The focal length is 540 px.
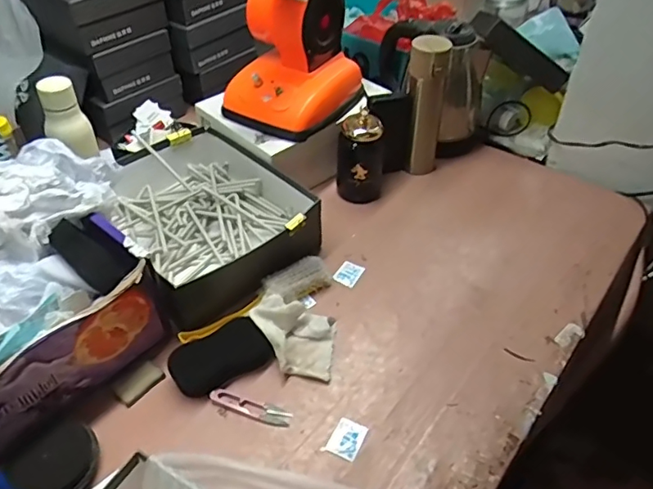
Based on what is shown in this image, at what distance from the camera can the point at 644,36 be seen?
55.9 cm

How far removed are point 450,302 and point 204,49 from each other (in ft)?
2.258

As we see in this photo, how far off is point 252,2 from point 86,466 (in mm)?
702

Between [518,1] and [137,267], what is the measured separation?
0.917 meters

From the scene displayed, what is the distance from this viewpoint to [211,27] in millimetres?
1047

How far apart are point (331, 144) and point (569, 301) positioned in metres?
0.455

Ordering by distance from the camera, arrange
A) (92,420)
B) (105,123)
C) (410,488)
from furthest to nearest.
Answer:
1. (105,123)
2. (92,420)
3. (410,488)

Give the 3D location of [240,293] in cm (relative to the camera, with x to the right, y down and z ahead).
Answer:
(-12.2, 6.9, 75.9)

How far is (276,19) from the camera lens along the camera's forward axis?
857 mm

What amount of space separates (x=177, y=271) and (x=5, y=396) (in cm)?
29.9

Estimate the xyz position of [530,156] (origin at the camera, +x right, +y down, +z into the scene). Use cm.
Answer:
(38.0, -16.4, 100.4)

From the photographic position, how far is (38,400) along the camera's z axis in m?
0.595

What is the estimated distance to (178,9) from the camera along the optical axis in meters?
0.996

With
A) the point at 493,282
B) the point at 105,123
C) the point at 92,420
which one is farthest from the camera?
the point at 105,123

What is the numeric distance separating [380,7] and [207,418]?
34.88 inches

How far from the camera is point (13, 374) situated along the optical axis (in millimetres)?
557

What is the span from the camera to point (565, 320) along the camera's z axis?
0.746m

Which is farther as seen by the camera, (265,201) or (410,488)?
(265,201)

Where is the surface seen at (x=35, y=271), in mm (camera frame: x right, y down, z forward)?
(-334, 31, 618)

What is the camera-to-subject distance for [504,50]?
965 mm

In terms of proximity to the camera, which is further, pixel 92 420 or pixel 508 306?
pixel 508 306

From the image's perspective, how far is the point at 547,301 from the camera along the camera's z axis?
0.763 meters

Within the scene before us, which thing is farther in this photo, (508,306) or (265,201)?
(265,201)
